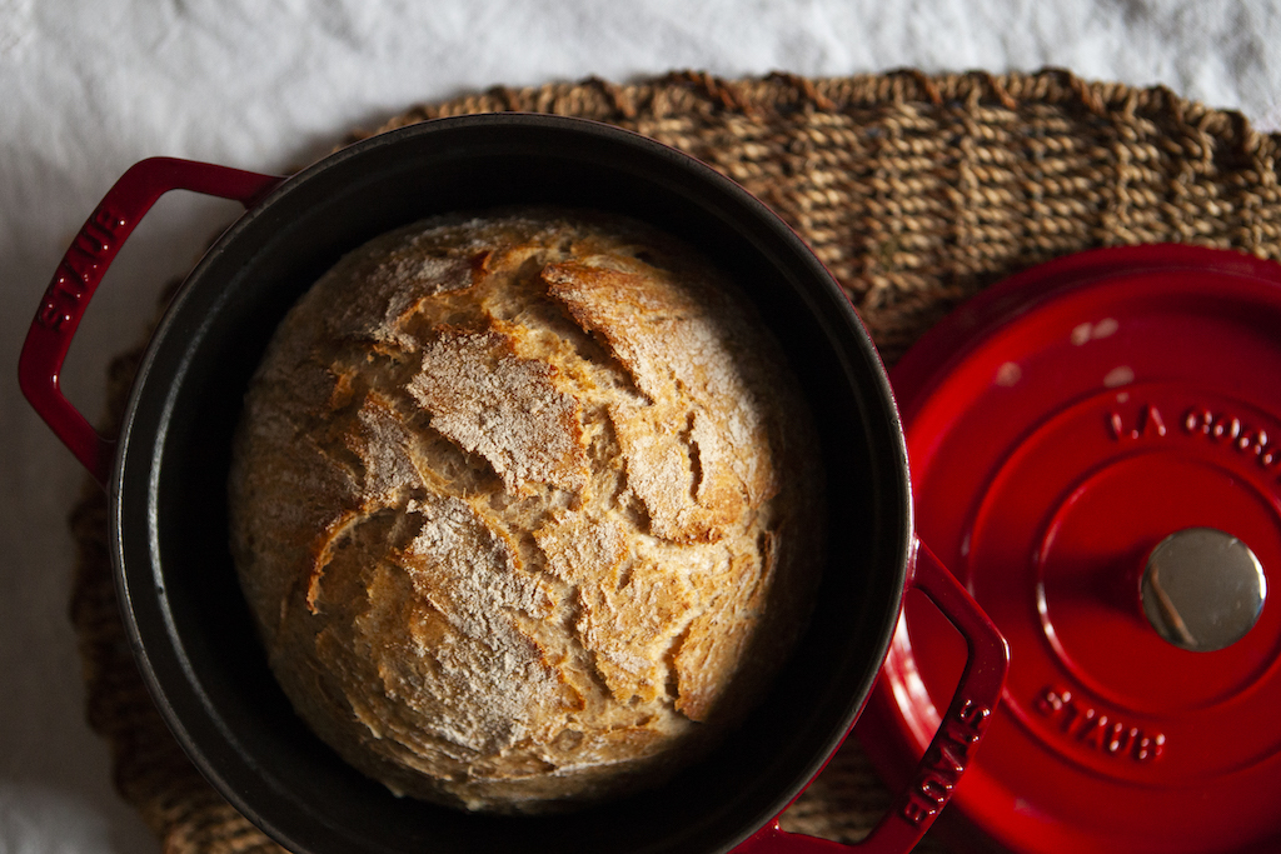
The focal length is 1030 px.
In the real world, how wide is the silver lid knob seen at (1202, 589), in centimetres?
I'd say 4.1 cm.
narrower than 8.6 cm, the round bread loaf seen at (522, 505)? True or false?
False
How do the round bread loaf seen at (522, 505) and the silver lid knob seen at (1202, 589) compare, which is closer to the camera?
The round bread loaf is closer.
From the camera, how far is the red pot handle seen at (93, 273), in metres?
0.315 m.
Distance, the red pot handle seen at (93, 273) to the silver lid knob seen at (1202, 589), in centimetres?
Approximately 37.1 cm.
